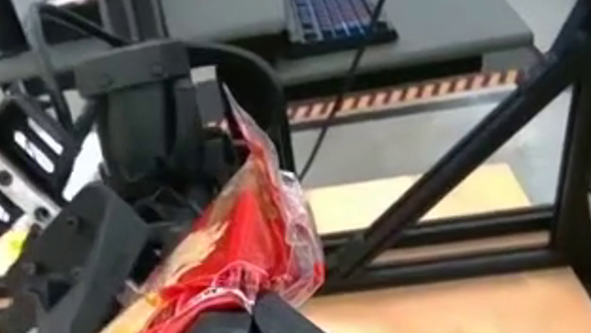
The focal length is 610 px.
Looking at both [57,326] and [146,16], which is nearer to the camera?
[57,326]

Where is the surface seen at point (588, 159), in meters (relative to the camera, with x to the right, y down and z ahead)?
(0.244, -0.004, 0.563)

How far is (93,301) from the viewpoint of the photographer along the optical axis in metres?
0.182

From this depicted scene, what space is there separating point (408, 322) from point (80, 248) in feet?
1.421

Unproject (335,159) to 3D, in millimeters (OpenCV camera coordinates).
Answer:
(134, -21, 2296)

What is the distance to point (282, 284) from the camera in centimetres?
11.8

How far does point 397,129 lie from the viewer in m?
2.411

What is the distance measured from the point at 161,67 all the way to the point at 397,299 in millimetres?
394

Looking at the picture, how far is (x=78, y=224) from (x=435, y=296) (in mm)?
462

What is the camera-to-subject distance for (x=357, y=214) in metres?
0.716

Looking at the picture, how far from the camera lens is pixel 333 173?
87.86 inches

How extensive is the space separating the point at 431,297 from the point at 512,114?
0.189 metres

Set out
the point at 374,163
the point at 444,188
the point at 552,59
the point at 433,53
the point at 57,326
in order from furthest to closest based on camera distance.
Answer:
the point at 374,163
the point at 433,53
the point at 444,188
the point at 552,59
the point at 57,326

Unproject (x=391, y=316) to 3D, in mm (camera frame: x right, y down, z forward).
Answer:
(90, 144, 595)

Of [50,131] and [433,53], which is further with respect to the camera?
[433,53]

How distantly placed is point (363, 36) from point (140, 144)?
0.642 meters

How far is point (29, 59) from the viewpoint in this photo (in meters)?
0.876

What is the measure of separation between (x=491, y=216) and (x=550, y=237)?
59 millimetres

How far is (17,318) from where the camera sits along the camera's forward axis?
0.246 metres

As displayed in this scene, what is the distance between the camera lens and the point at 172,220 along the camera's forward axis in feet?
0.828

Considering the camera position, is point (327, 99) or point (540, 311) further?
point (327, 99)

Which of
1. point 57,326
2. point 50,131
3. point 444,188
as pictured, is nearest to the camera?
point 57,326

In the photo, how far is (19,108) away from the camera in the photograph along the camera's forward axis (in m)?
0.237
